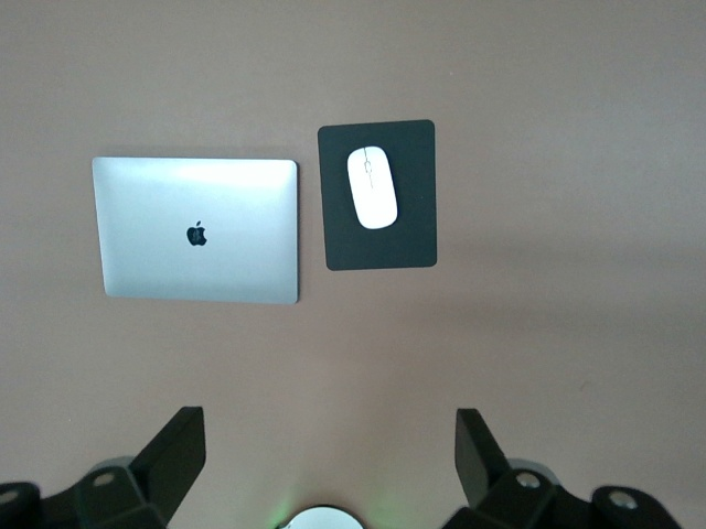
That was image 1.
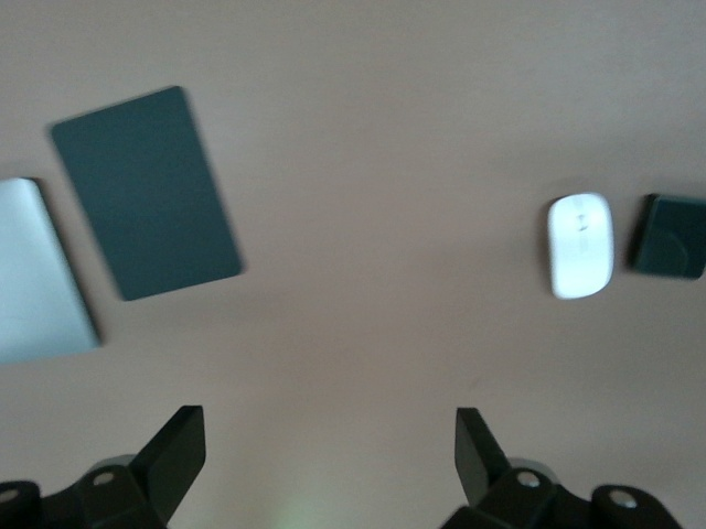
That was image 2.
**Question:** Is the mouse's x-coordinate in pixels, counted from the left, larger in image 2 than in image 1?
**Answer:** Yes

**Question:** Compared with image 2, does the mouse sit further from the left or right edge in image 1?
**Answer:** Right

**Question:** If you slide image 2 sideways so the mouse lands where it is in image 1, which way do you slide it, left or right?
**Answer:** Left

